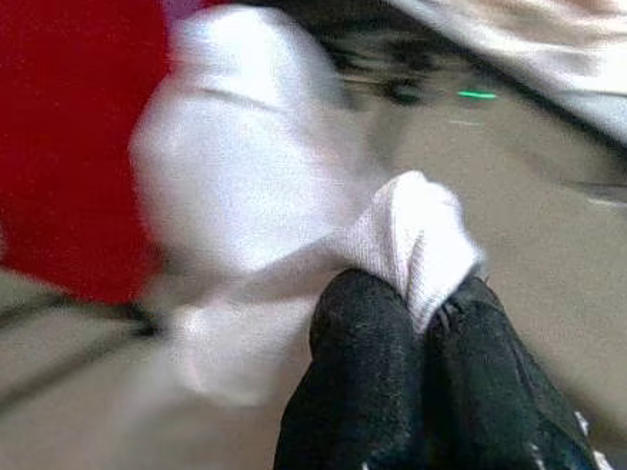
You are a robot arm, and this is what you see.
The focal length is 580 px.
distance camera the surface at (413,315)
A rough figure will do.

8 cm

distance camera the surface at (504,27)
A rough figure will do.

47 cm

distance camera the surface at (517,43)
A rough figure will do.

46 cm

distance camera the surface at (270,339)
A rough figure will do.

11 cm

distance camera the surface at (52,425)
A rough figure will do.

87 cm

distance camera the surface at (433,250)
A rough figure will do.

8 cm

